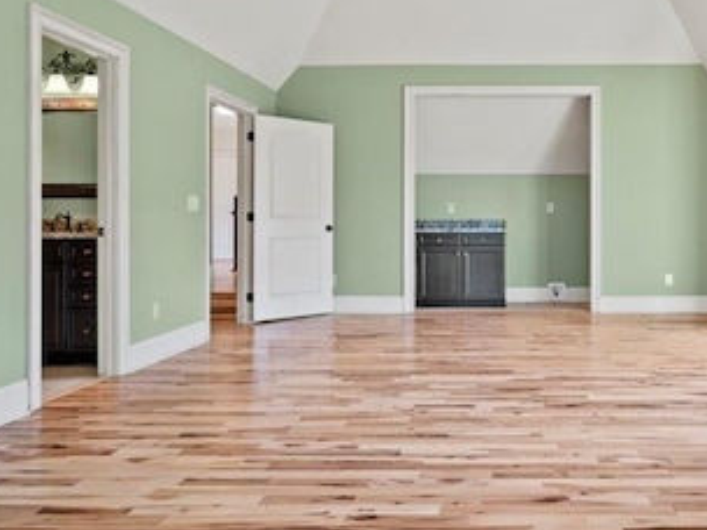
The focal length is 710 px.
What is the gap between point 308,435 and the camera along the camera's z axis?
137 inches

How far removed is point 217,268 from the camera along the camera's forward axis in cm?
1286

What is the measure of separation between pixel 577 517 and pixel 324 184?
5.59m

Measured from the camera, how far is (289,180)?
7.27 m

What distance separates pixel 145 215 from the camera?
17.3 ft

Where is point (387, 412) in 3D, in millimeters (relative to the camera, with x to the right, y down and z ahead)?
(200, 760, 3806)

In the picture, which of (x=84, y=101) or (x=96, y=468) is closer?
(x=96, y=468)

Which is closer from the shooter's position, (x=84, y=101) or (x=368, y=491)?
(x=368, y=491)

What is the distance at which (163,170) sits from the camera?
5514 millimetres

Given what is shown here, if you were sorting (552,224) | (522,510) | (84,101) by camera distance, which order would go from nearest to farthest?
(522,510) → (84,101) → (552,224)

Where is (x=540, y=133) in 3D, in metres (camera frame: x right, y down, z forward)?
(2.23, -1.56, 8.14)

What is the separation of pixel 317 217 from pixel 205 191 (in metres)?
1.52

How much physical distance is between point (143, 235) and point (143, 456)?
7.32 feet

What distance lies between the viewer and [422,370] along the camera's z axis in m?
4.80

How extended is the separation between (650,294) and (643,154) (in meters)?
1.49

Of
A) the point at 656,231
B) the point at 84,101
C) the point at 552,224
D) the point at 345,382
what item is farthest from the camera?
the point at 552,224

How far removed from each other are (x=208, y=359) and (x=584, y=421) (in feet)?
9.82

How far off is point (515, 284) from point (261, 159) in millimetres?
3536

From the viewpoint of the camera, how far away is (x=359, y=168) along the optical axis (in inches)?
305

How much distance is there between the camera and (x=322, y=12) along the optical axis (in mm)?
7206

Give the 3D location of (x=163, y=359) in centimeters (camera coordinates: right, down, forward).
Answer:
(-128, 65, 554)

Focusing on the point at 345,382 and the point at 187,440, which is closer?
the point at 187,440

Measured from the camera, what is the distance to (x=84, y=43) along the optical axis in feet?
14.9
